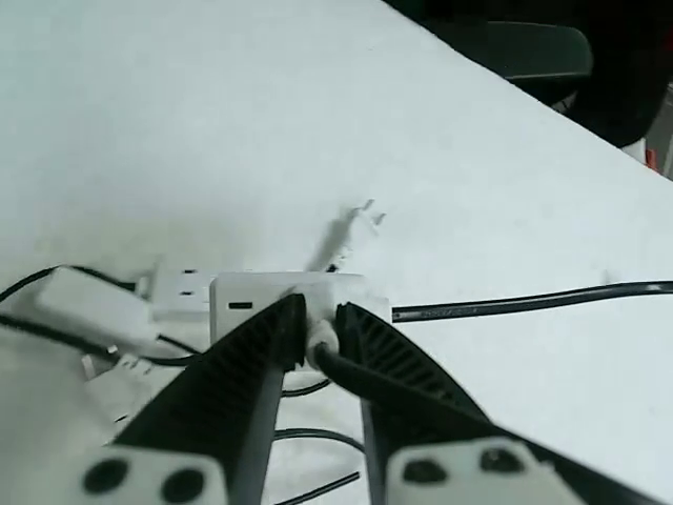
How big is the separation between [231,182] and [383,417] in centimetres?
23.1

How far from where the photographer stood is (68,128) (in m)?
0.29

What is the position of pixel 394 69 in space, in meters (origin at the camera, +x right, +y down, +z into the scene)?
(0.048, -0.132, 0.359)

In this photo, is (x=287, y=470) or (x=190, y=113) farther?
(x=190, y=113)

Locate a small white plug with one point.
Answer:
(322,340)

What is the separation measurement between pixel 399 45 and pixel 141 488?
1.193 ft

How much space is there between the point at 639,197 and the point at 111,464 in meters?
0.40

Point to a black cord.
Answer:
[525,303]

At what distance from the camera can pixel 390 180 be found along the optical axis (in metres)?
0.32

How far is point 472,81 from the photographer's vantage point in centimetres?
37.1

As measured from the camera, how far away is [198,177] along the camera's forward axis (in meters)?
0.30

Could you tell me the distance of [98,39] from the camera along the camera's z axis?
1.054ft

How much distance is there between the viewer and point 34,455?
22.5cm

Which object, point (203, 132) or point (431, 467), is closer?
point (431, 467)

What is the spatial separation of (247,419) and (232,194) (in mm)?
222

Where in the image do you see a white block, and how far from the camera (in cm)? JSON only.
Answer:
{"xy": [253, 301], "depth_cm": 15.4}

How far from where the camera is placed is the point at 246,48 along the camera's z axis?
0.34m

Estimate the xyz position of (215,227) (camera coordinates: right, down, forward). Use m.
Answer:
(-0.069, -0.011, 0.286)

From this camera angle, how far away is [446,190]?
32.7cm
